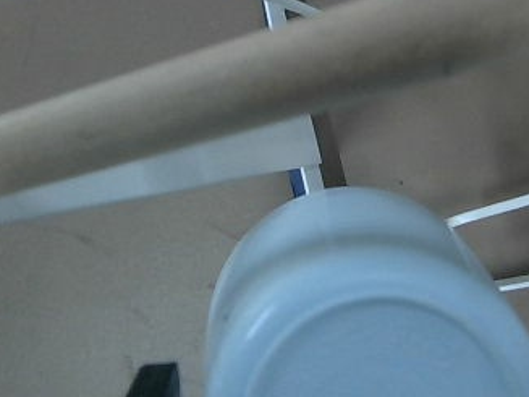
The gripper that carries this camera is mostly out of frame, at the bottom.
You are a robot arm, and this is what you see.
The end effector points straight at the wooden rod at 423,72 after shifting 0 inches to the right and 3 inches up.
